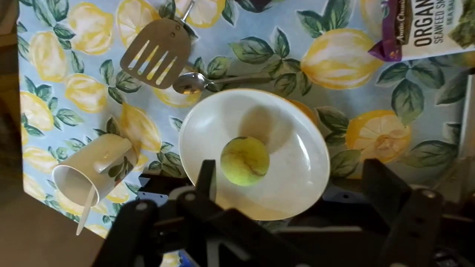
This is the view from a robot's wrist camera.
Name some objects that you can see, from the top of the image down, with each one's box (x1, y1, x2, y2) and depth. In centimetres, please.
1. slotted spatula: [120, 0, 196, 89], 34.5 cm
2. seaweed snack bag: [369, 0, 475, 62], 25.2 cm
3. metal spoon: [173, 72, 272, 94], 35.8 cm
4. white oval plate: [179, 89, 330, 220], 39.0 cm
5. white mug: [52, 134, 137, 206], 39.1 cm
6. yellow green ball: [220, 136, 270, 186], 33.8 cm
7. white plastic utensil: [76, 186, 95, 235], 41.2 cm

